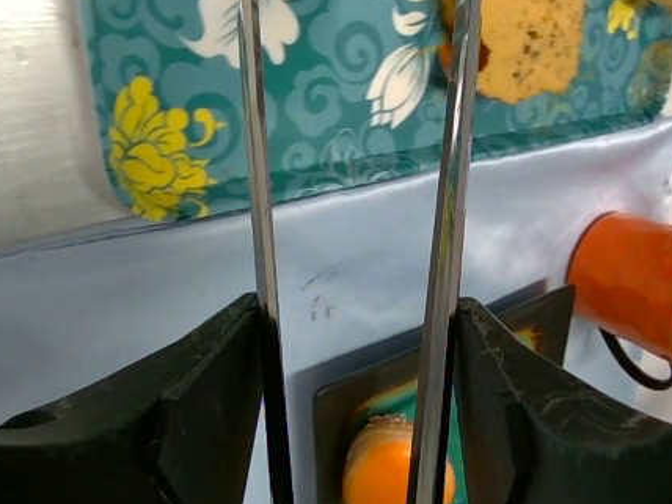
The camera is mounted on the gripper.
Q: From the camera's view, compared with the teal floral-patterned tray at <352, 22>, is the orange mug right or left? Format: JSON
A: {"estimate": "right"}
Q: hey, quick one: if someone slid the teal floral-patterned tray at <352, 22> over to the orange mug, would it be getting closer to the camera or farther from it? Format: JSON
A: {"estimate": "farther"}
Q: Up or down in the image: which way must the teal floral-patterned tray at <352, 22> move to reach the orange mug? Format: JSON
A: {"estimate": "down"}
